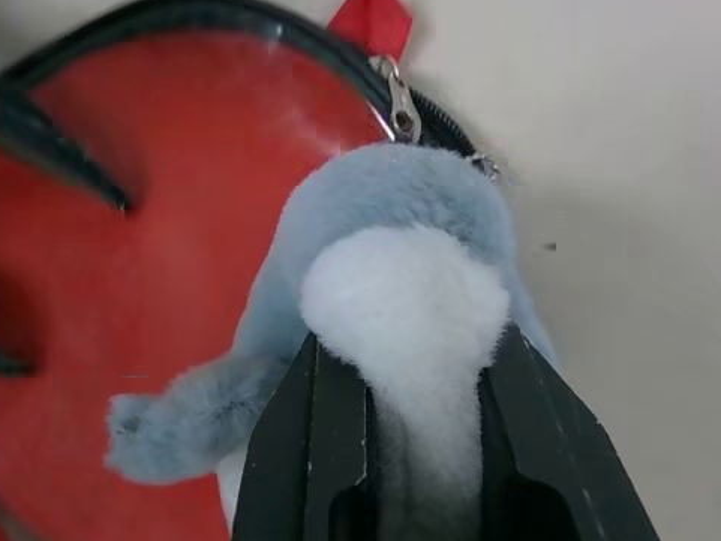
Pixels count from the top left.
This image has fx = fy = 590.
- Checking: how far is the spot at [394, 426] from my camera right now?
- 0.07 meters
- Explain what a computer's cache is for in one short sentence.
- A cache keeps frequently used data close at hand so it can be accessed faster.
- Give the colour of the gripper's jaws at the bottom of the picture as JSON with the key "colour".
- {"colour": "black"}
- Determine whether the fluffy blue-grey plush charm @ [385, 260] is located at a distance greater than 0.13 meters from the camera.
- no
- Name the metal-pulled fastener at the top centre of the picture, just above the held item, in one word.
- Zip
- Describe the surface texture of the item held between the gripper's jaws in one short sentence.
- It has a soft, fluffy, fur-like texture.
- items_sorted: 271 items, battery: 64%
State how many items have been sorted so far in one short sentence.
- So far, 271 items have been sorted.
